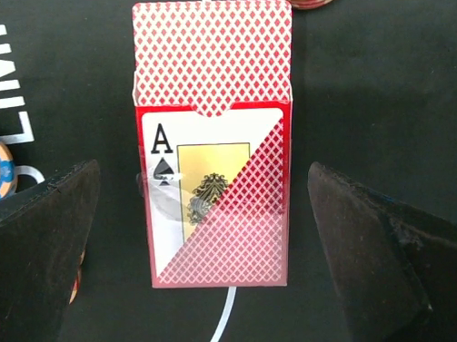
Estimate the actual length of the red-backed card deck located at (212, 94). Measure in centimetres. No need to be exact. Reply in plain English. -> The longest measurement of the red-backed card deck located at (212, 94) is around 13 cm.
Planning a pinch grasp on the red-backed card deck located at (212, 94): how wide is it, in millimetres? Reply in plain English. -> The width of the red-backed card deck located at (212, 94) is 64 mm.
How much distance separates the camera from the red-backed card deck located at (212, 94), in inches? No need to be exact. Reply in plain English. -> The red-backed card deck located at (212, 94) is at a depth of 6 in.
